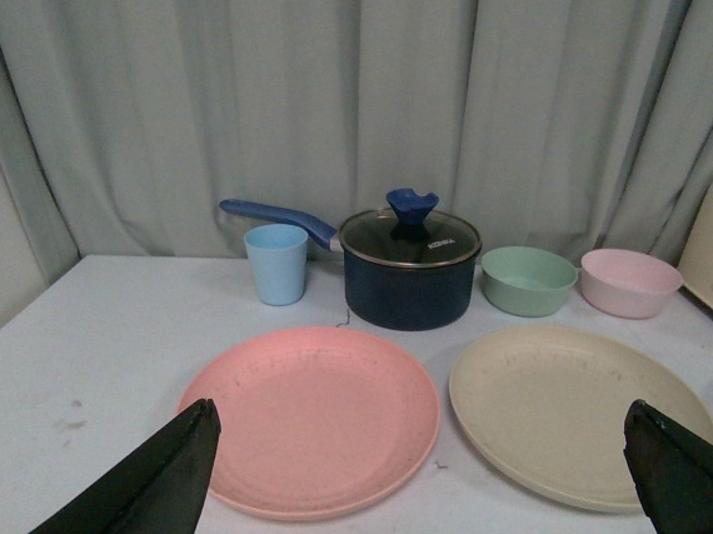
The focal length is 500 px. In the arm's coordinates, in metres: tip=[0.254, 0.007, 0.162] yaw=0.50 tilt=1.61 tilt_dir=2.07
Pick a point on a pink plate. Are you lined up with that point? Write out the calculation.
Pink plate: pixel (314, 417)
Going straight down, the gripper lands: below the picture
Offset right in the picture ≈ -0.045 m
Offset up in the picture ≈ 0.270 m
Picture right, in the arm's axes = (cos(yaw), sin(yaw)) = (cos(0.50), sin(0.50)) = (0.878, 0.479)
Picture up, in the arm's axes = (-sin(yaw), cos(yaw)) = (-0.479, 0.878)
Move = offset right × picture right + offset up × picture up = -0.045 × (0.878, 0.479) + 0.270 × (-0.479, 0.878) = (-0.169, 0.216) m
Target = tip + move = (0.254, 0.007) + (-0.169, 0.216) = (0.085, 0.223) m
Length of the move = √((-0.169)² + 0.216²) = 0.274 m
Lined up (within 0.02 m)? 0.274 ≥ 0.02, so no
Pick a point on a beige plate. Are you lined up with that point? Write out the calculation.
Beige plate: pixel (578, 410)
Going straight down, the gripper lands: below the picture
Offset right in the picture ≈ 0.199 m
Offset up in the picture ≈ 0.280 m
Picture right, in the arm's axes = (cos(yaw), sin(yaw)) = (cos(0.50), sin(0.50)) = (0.878, 0.479)
Picture up, in the arm's axes = (-sin(yaw), cos(yaw)) = (-0.479, 0.878)
Move = offset right × picture right + offset up × picture up = 0.199 × (0.878, 0.479) + 0.280 × (-0.479, 0.878) = (0.041, 0.341) m
Target = tip + move = (0.254, 0.007) + (0.041, 0.341) = (0.295, 0.348) m
Length of the move = √(0.041² + 0.341²) = 0.343 m
Lined up (within 0.02 m)? 0.343 ≥ 0.02, so no
